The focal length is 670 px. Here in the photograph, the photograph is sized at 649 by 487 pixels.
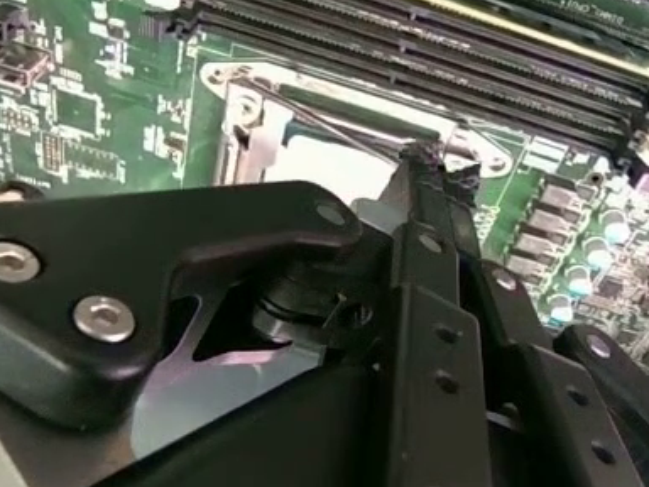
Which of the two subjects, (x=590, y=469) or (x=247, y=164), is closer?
(x=590, y=469)

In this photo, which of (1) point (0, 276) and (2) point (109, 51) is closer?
(1) point (0, 276)

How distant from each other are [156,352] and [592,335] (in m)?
0.08

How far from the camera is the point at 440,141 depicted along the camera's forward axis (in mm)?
212

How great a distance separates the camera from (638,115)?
0.611 feet

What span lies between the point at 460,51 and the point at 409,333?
0.13 meters

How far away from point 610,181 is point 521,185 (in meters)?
0.03

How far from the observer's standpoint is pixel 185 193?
0.330 feet

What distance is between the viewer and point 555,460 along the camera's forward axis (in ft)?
0.26

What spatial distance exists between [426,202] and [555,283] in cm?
12.0

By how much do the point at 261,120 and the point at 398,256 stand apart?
0.12 meters

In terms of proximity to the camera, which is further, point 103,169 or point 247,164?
point 103,169

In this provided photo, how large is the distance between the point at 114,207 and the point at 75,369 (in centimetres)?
2.9

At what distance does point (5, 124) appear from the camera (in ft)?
0.79

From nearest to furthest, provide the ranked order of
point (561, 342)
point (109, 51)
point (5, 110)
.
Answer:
1. point (561, 342)
2. point (109, 51)
3. point (5, 110)

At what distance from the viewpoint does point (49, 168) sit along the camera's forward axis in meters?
0.25

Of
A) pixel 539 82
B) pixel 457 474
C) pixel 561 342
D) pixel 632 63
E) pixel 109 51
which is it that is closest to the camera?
pixel 457 474

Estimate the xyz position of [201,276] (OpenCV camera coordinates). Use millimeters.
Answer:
(-16, 4, 93)

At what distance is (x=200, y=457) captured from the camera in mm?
67

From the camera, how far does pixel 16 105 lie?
9.30 inches

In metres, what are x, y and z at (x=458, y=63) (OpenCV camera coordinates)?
(0.039, -0.052, 0.191)

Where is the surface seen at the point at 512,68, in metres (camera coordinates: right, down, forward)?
(0.055, -0.051, 0.193)

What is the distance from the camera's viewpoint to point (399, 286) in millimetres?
99
